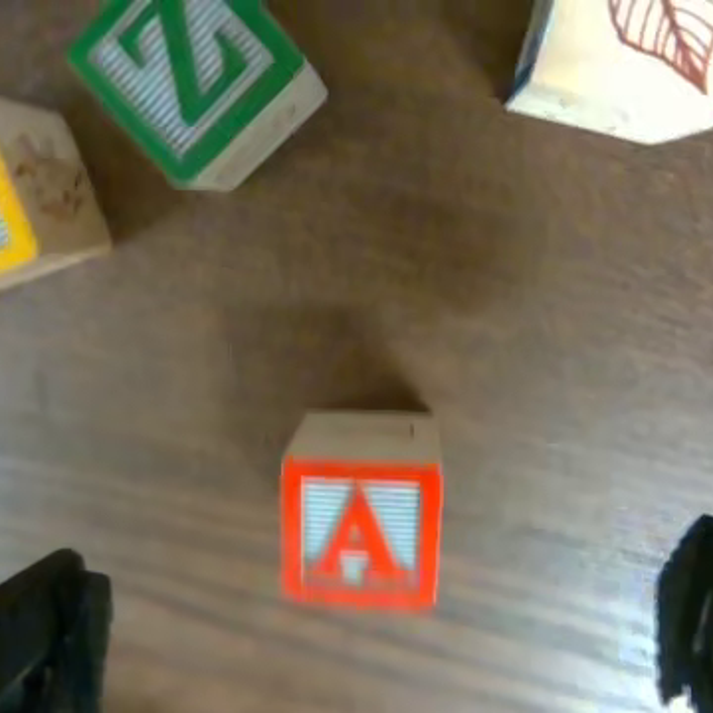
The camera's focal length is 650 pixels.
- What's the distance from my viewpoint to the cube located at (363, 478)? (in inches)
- It's 4.7 in away.
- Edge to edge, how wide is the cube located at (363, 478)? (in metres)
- 0.030 m
